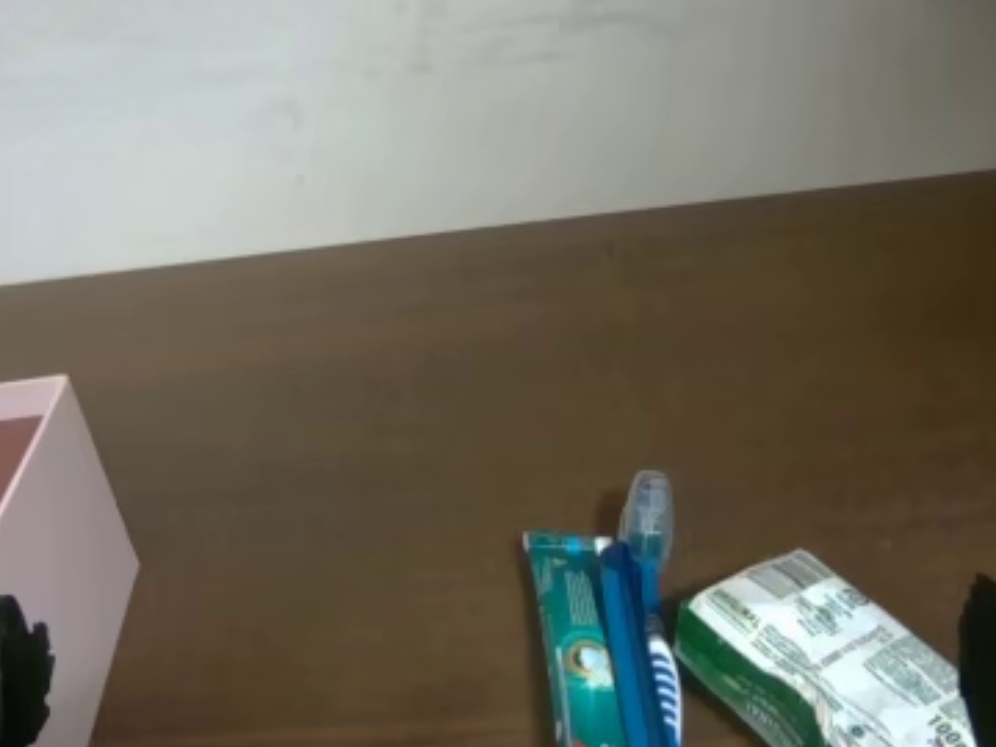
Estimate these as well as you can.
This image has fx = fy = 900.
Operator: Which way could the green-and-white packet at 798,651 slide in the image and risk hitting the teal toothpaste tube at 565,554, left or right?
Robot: Left.
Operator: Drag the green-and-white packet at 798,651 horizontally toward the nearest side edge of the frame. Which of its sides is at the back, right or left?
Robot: Left.
